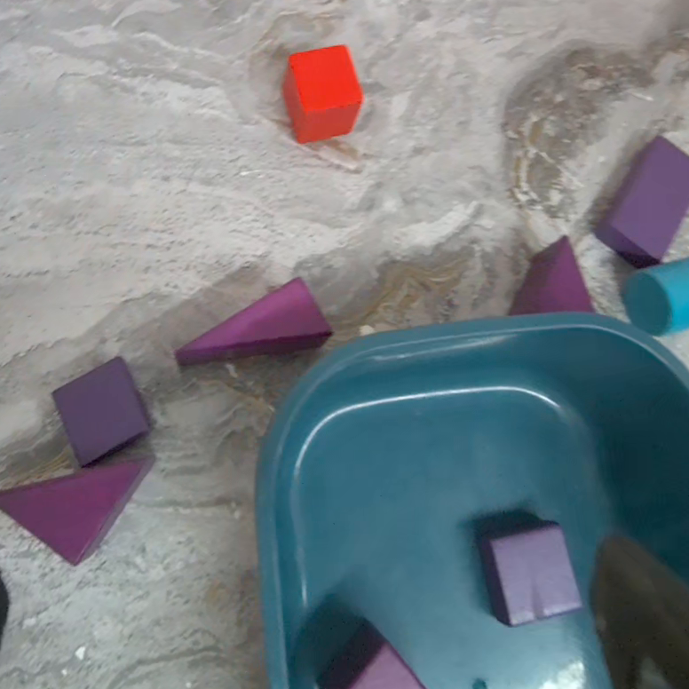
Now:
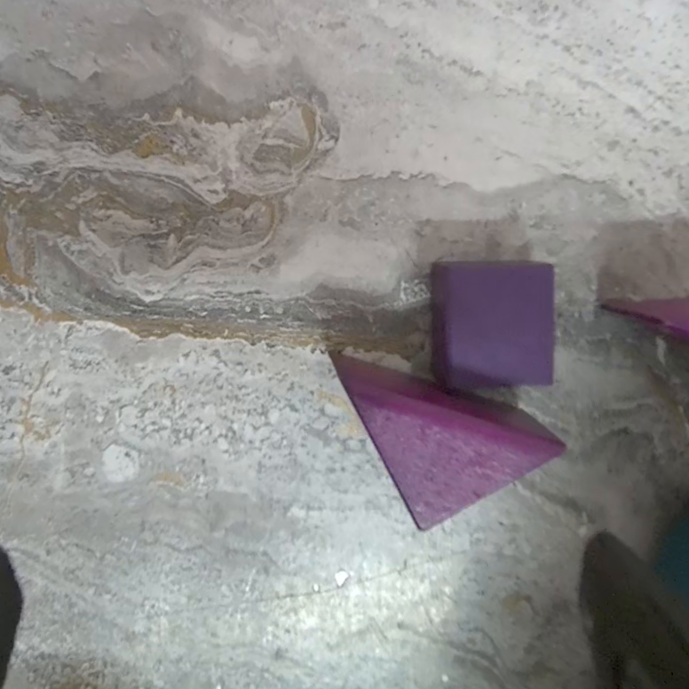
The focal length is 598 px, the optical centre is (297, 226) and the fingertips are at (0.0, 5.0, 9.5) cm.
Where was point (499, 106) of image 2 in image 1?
[68, 283]
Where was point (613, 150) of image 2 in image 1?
[148, 272]
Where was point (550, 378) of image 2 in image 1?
[155, 425]
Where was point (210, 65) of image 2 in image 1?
out of view
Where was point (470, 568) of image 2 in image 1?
[171, 588]
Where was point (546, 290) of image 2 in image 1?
[125, 372]
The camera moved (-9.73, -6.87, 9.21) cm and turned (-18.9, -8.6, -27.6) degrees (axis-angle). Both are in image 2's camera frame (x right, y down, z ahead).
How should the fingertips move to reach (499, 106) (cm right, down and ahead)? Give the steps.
Same point in image 1: (68, 283)
Lens distortion: small
Without the rotation = (68, 283) rotated by (18.9, 8.6, 27.6) degrees = (202, -2)
Parallax in x = 202 − 499 = -297 px
Pixels from centre = 202 − 297 = -95 px
Depth = (focal length × move right − pixels from centre × move ahead) / parallax = (598 × (-9.73) − (-95) × 9.21) / (-297) = (-5818.54 − (-874.95)) / (-297) = -4943.59 / (-297) = 16.6 cm
Right of the camera ≈ 5.6 cm
Down from the camera ≈ -3.1 cm
Offset = (right, down, depth) − fingertips = (5.6, -3.1, 16.6) − (0.0, 5.0, 9.5) = (5.6, -8.1, 7.1) cm
Would closing now pinch that exact spot? no
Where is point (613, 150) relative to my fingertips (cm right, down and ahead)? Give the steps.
Same point in image 1: (148, 272)
Lens distortion: small
Without the rotation = (148, 272) rotated by (18.9, 8.6, 27.6) degrees = (277, 24)
Parallax in x = 277 − 613 = -336 px
Pixels from centre = 277 − 297 = -20 px
Depth = (focal length × move right − pixels from centre × move ahead) / parallax = (598 × (-9.73) − (-20) × 9.21) / (-336) = (-5818.54 − (-184.2)) / (-336) = -5634.34 / (-336) = 16.8 cm
Right of the camera = (x − centre x) × depth / focal length = (613 − 297) × 16.8 / 598 = 8.9 cm
Down from the camera = (y − centre y) × depth / focal length = (150 − 226) × 16.8 / 598 = -2.1 cm
Offset = (right, down, depth) − fingertips = (8.9, -2.1, 16.8) − (0.0, 5.0, 9.5) = (8.9, -7.1, 7.3) cm
Would closing now pinch that exact spot? no
